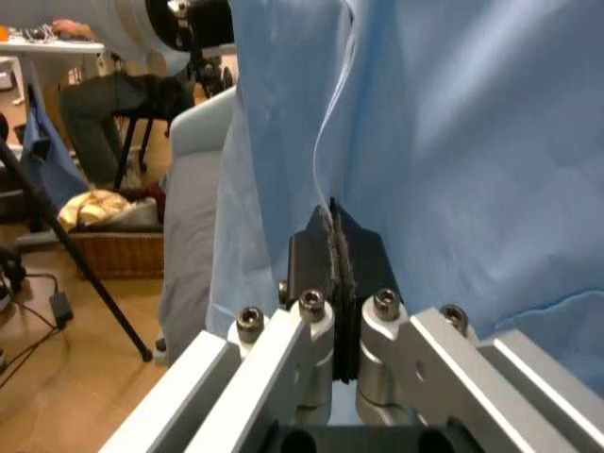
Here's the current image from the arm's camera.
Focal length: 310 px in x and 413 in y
closer to camera: the point at column 156, row 270 or the point at column 107, row 367?
Answer: the point at column 107, row 367
closer to camera: the point at column 91, row 243 or the point at column 32, row 248?
Answer: the point at column 91, row 243
closer to camera: the point at column 153, row 229 or the point at column 96, row 155?
Answer: the point at column 153, row 229
What depth would a depth sensor at the camera report for the point at column 77, row 327, in m? Round it.
Answer: 1.2 meters
The point at column 156, row 270 to the point at column 77, row 327, how far, in m? Round it.
Answer: 0.3 meters
Tell me how far it is between the point at column 32, row 248 and the point at column 153, row 229. Measure in m. Round it.
Answer: 0.8 meters
